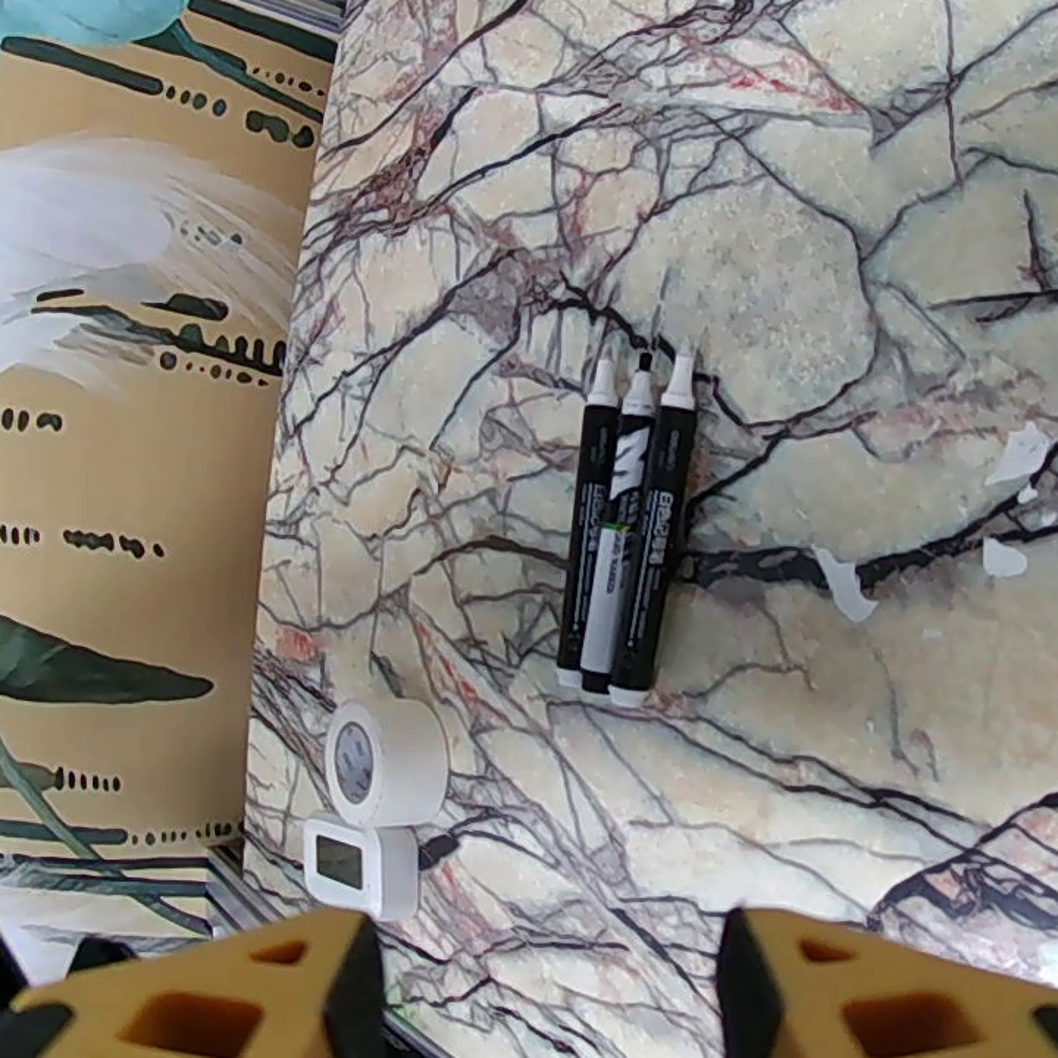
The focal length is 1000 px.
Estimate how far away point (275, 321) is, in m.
0.782
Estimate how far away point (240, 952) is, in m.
0.074
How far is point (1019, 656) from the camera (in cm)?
24.7
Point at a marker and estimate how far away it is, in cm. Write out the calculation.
Pixel: (673, 438)
Edges: (631, 705), (688, 351)
Apparent size = sqrt((688 - 631)**2 + (705 - 351)**2) = 359 px
Real size ~ 13.2 cm
Depth = focal length * real size / apparent size = 1000 * 13.2 / 359 = 36.8 cm
